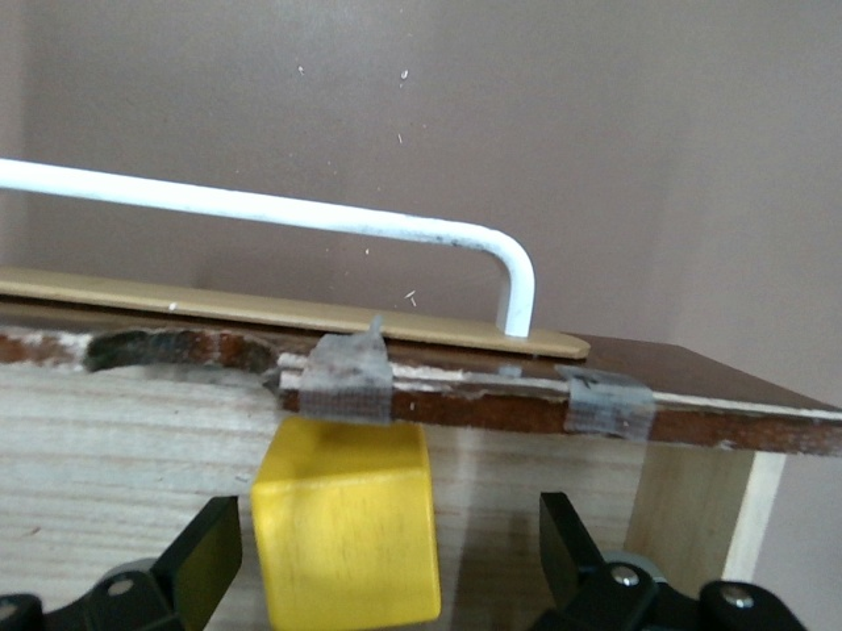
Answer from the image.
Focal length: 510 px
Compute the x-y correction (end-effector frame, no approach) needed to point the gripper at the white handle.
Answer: left: 94 mm, up: 99 mm
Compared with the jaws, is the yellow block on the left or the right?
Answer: left
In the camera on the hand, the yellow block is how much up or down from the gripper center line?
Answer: up: 18 mm
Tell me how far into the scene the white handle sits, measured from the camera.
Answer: ~130 mm
